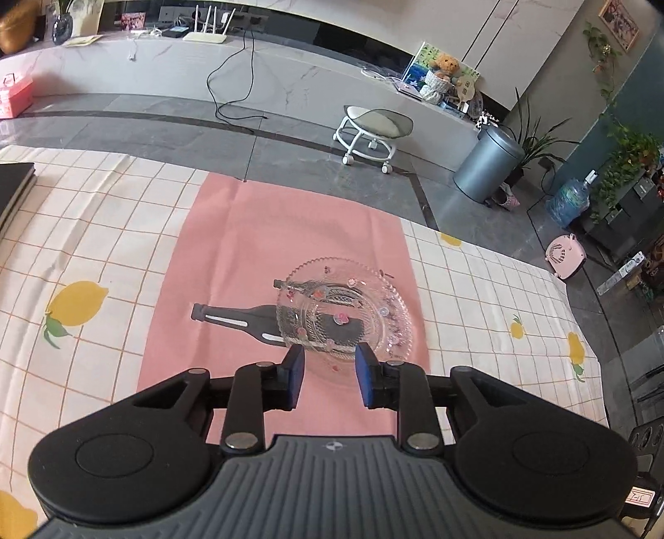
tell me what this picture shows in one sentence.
a black gripper with two open fingers is over a table with a lemon-print checked tablecloth, where a clear patterned glass dish sits on a pink cloth, with a grey tiled floor, a wheeled stool, a bin and some plants in the background.
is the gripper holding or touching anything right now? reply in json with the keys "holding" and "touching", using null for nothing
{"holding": null, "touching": null}
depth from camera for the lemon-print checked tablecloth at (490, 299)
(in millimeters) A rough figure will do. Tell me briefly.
That's 432 millimetres.
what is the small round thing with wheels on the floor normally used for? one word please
sitting
